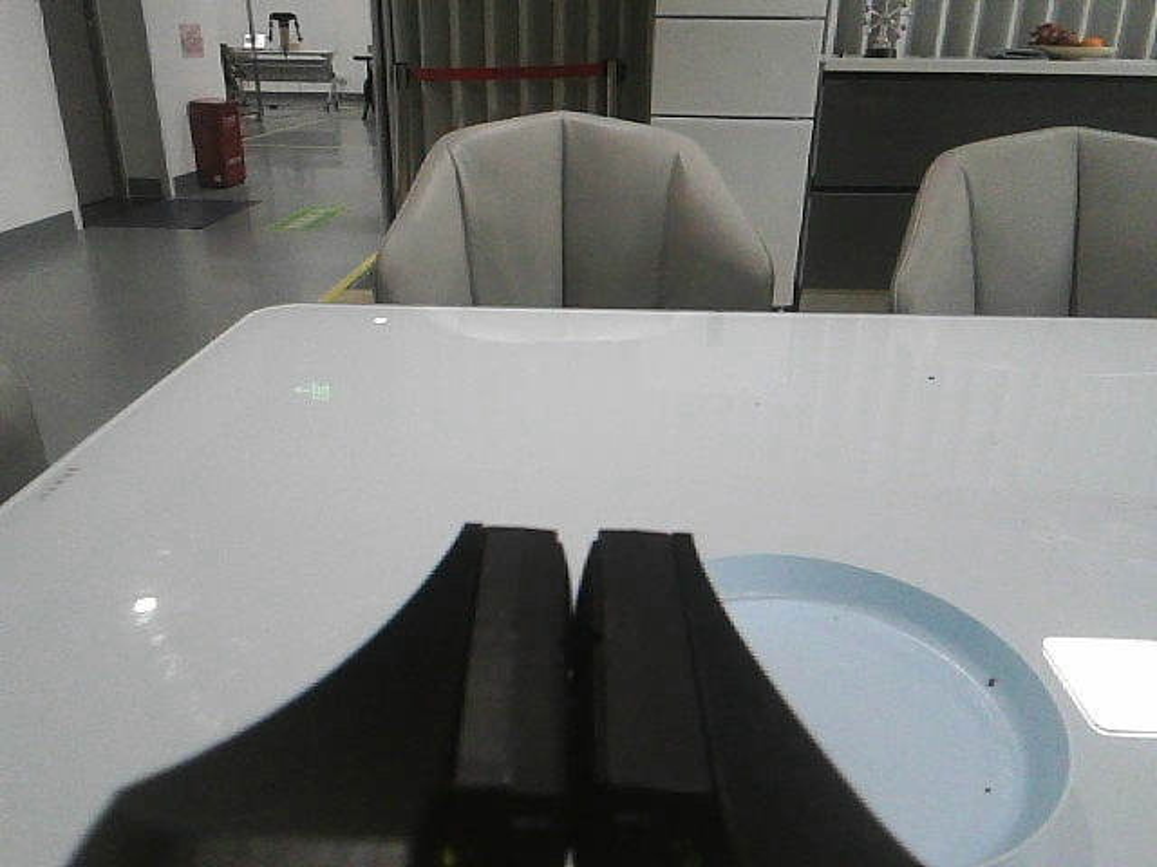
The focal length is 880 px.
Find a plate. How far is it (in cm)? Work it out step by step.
Pixel: (904, 707)
Edge pixels: (796, 556), (1033, 834)
Apparent span = √((1033 − 796)² + (834 − 556)²) = 365 px
Real span ≈ 16.3 cm
Distance from the camera = focal length × real span / apparent span = 880 × 16.3 / 365 = 39.3 cm
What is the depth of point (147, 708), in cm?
36.3
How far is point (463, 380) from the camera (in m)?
0.714
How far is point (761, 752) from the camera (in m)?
0.075
